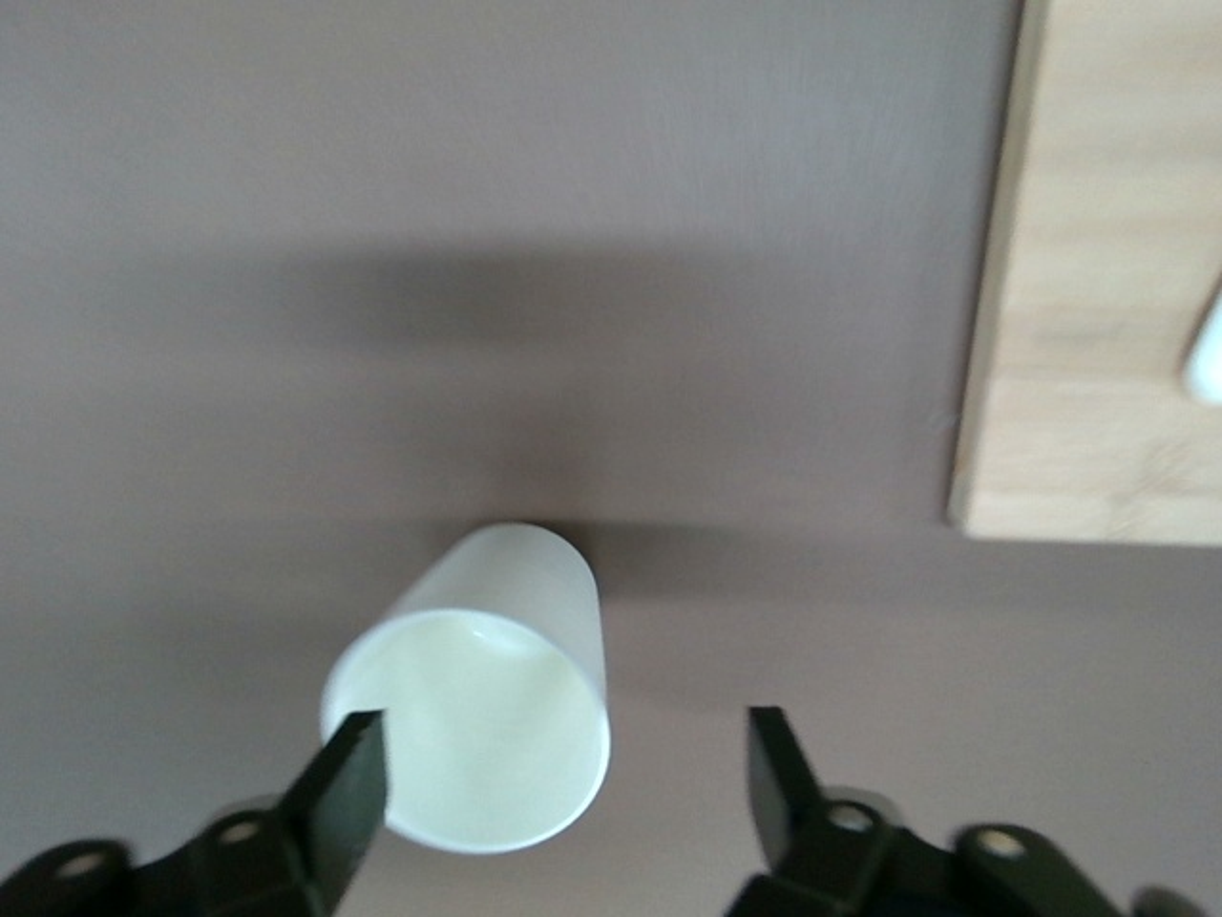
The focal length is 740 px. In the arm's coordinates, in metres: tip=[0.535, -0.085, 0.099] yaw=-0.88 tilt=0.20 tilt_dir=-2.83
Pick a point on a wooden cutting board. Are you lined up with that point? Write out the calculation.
Wooden cutting board: at (1106, 289)
Where the gripper would land: (581, 656)
Offset right in the picture ~ 0.152 m
Offset up in the picture ~ 0.088 m
Picture right, in the arm's axes = (cos(yaw), sin(yaw)) = (cos(-0.88), sin(-0.88)) = (0.637, -0.771)
Picture up, in the arm's axes = (-sin(yaw), cos(yaw)) = (0.771, 0.637)
Move = offset right * picture right + offset up * picture up = 0.152 * (0.637, -0.771) + 0.088 * (0.771, 0.637) = (0.165, -0.061) m
New position = tip + move = (0.535, -0.085) + (0.165, -0.061) = (0.700, -0.146) m
Distance to move = sqrt(0.165**2 + (-0.061)**2) = 0.176 m
Lined up (within 0.02 m)? 0.176 >= 0.02, so no
